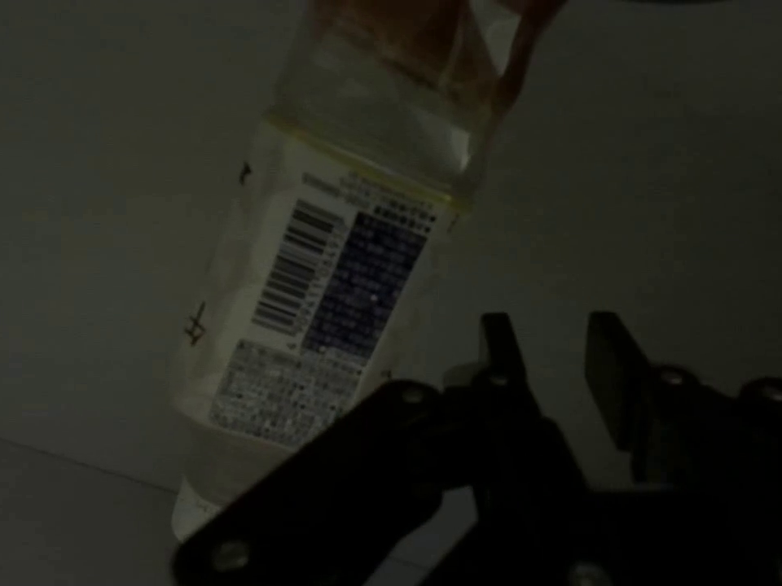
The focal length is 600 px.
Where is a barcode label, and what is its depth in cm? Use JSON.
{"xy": [303, 261], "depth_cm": 15.2}
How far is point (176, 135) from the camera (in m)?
0.312
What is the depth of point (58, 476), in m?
0.354
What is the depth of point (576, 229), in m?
0.372
